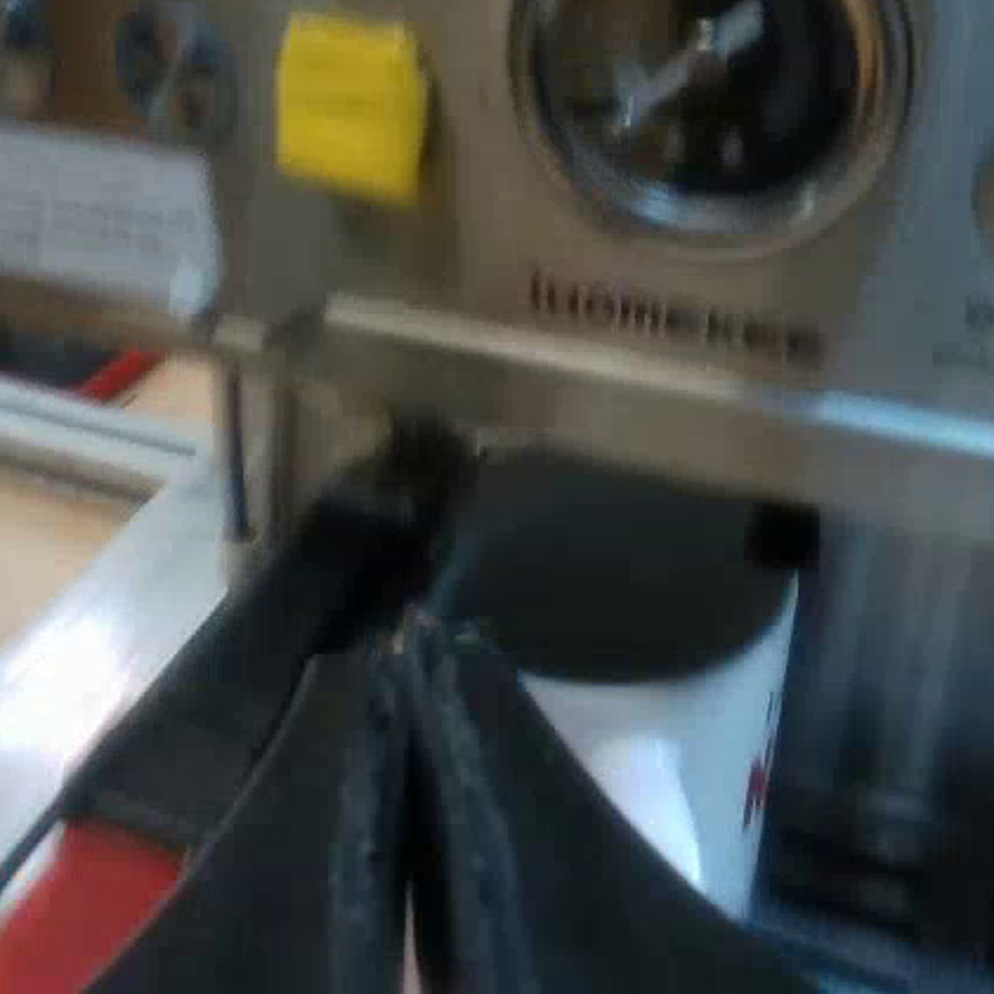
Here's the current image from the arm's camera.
The span of the yellow button at <352, 86> from edge to edge is 2cm.
The distance separating the yellow button at <352, 86> and the espresso machine at <683, 173> is roughly 4cm.
The yellow button at <352, 86> lies at roughly 18cm from the camera.
